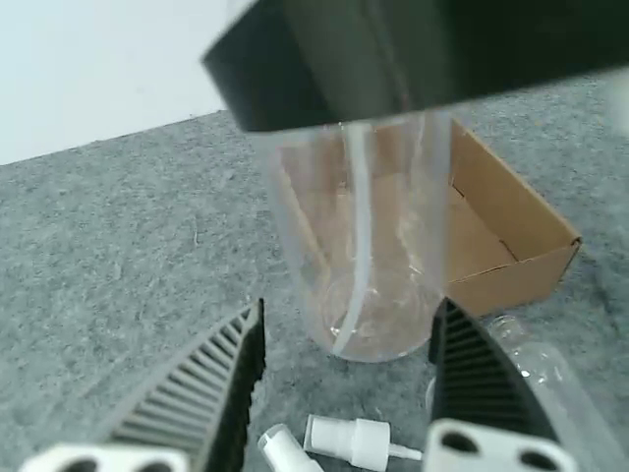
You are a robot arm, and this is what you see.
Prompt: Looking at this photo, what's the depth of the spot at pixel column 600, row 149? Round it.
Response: It's roughly 40 centimeters from the lens.

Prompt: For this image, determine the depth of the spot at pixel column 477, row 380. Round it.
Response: Roughly 9 centimeters from the viewpoint.

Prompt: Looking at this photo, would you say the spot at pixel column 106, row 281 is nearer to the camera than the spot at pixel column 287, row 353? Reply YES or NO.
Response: NO.

